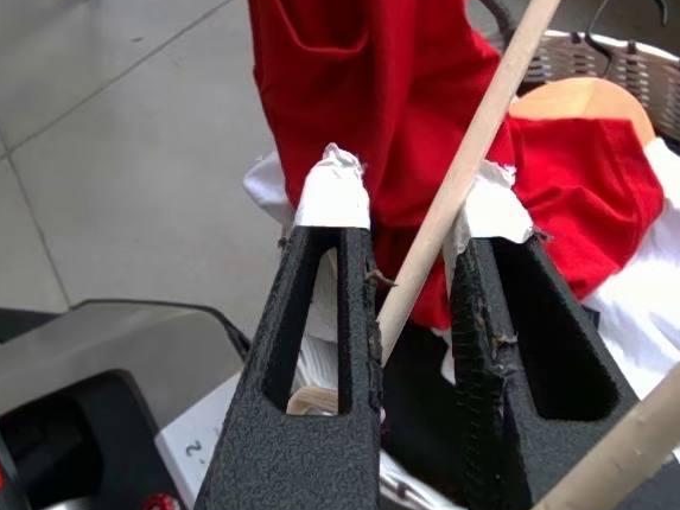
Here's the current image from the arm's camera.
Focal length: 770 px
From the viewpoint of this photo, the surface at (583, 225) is 487mm away.
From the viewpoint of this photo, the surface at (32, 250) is 1100mm away.
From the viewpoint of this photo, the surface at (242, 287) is 974mm away.
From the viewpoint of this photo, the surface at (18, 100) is 1219mm away.
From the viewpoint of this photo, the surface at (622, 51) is 552mm away.
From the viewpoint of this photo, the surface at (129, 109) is 1137mm away.
